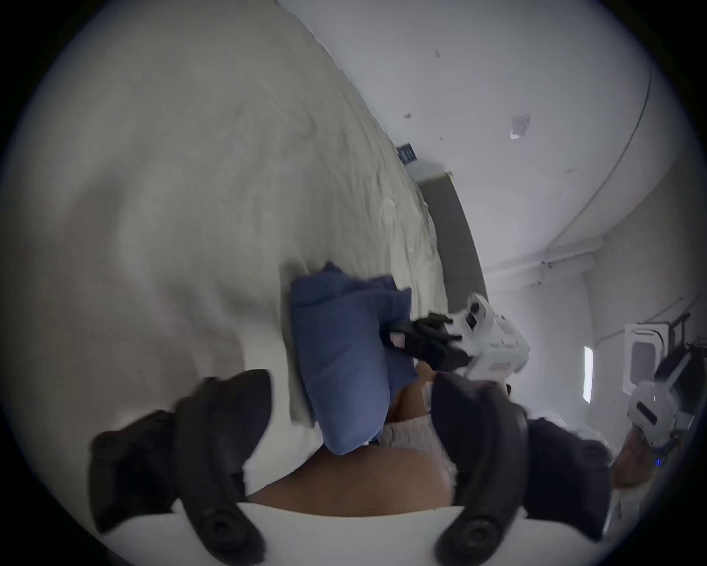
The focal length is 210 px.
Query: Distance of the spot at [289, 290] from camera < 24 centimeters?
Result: yes
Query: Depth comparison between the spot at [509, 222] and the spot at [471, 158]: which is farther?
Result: spot at [509, 222]
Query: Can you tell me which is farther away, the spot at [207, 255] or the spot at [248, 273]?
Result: spot at [248, 273]
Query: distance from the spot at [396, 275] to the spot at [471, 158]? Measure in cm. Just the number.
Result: 149.5
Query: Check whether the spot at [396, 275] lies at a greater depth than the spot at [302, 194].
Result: yes
